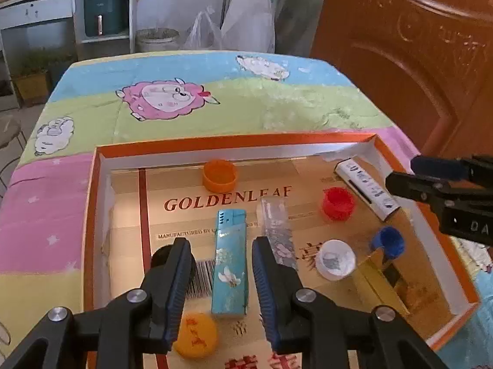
> Quick one: the white cap located at (x=335, y=261) or the sheep-print cloth located at (x=138, y=97), which is farther out from the camera?
A) the white cap
B) the sheep-print cloth
B)
> Grasp planning: width of the orange cap located at (x=220, y=175)?
0.030 m.
> From the camera's point of view, is the orange cap located at (x=220, y=175) or the yellow cap located at (x=198, y=335) farther away?
A) the orange cap
B) the yellow cap
A)
